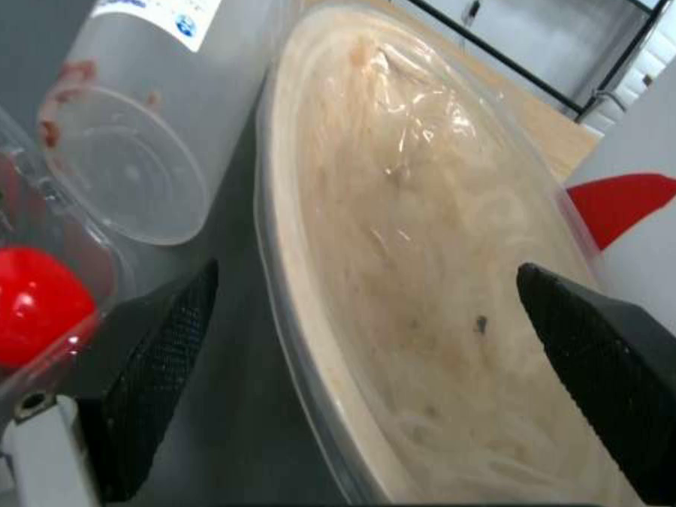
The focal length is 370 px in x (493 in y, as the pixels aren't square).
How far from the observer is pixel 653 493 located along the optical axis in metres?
0.07

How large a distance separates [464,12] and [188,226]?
2.61 m

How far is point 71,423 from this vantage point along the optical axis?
2.49 inches

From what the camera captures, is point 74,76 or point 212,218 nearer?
point 74,76

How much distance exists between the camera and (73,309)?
0.11 metres

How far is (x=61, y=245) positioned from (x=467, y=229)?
0.17 metres

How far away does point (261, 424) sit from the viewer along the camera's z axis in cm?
13.7

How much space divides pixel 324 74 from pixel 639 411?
14.4 cm

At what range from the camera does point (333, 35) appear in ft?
0.57

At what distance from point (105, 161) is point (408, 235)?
5.23 inches

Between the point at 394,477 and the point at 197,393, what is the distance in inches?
3.26

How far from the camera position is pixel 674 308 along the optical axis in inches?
5.44

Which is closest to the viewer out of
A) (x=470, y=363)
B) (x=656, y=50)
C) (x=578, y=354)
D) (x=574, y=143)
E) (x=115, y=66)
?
(x=578, y=354)

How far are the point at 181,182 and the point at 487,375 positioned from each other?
134 mm

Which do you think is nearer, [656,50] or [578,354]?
[578,354]

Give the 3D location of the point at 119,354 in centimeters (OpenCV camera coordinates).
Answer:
(-4.6, 1.6, 7.6)

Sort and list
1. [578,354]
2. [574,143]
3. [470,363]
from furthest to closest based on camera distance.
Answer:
1. [574,143]
2. [470,363]
3. [578,354]

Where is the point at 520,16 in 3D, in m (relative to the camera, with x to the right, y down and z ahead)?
(1.150, -1.122, 2.287)

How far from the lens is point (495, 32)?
2.36 metres

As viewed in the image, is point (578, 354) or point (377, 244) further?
point (377, 244)

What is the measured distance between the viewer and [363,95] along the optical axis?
0.630 feet

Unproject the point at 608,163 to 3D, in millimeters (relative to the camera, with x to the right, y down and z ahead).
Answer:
(148, -37, 198)

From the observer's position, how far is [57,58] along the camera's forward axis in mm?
185
